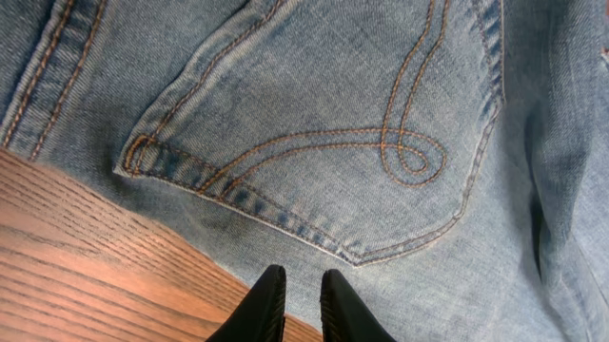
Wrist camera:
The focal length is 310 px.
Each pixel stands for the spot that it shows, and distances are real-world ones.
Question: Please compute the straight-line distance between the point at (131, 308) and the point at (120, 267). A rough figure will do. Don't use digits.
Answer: twenty-eight millimetres

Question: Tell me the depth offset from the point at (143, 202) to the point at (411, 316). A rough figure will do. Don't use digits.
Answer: seventy-five millimetres

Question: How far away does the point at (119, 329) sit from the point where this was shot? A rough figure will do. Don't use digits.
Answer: one hundred sixty-eight millimetres

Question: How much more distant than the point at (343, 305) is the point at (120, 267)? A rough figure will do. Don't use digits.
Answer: eighty-six millimetres

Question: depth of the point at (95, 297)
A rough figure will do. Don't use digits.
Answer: one hundred fifty-seven millimetres

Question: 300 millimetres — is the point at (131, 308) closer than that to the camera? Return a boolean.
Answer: true

